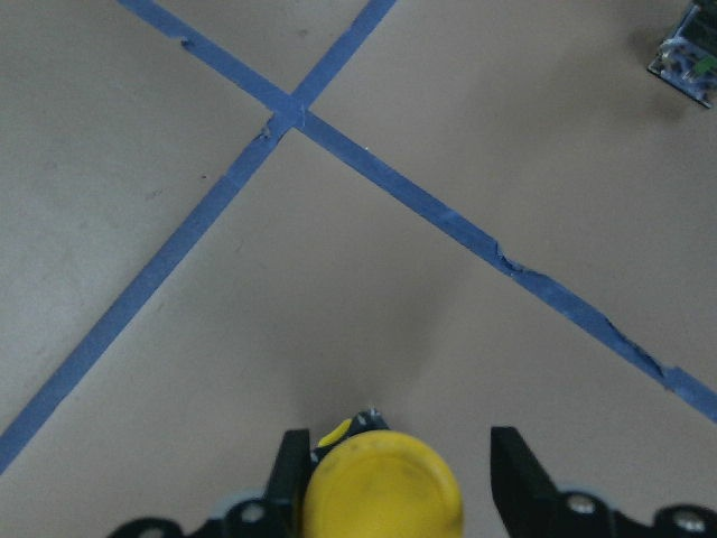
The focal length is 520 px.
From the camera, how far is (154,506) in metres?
0.20

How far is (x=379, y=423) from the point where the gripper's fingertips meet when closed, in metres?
0.03

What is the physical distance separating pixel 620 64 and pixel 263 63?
15.6cm

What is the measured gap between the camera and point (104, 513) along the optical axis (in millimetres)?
195

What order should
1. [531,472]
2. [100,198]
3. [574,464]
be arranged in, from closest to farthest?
1. [531,472]
2. [574,464]
3. [100,198]

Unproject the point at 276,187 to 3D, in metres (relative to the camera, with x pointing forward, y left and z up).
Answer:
(0.218, 0.035, 0.035)

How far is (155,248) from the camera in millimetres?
214

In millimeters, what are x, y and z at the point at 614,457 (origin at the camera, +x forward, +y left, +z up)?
(198, -97, -71)

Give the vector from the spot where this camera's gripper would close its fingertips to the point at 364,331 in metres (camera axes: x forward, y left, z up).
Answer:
(0.047, 0.010, 0.034)

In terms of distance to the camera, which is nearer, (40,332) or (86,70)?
(40,332)

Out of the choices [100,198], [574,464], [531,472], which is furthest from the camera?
[100,198]

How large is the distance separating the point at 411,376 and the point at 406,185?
78 mm

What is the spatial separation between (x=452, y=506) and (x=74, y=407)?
0.16 meters

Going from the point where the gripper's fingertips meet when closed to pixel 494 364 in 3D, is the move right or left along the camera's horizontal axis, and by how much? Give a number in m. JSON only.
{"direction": "right", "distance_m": 0.041}

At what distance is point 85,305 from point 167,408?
0.05 metres

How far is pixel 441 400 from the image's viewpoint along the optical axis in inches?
7.96

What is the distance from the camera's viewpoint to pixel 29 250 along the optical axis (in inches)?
8.42

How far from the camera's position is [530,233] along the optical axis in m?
0.21

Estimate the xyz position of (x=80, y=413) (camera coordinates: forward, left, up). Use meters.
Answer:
(0.202, 0.109, -0.055)

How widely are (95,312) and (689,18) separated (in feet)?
0.86

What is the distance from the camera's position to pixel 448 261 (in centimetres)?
21.2

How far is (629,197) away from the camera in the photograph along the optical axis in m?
0.22

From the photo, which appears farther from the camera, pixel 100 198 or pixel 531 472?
pixel 100 198

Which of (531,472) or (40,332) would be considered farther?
(40,332)

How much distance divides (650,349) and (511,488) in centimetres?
10.5

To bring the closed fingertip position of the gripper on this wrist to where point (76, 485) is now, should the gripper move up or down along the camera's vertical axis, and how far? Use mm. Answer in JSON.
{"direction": "down", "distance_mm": 24}

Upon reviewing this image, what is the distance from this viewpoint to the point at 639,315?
0.680 feet
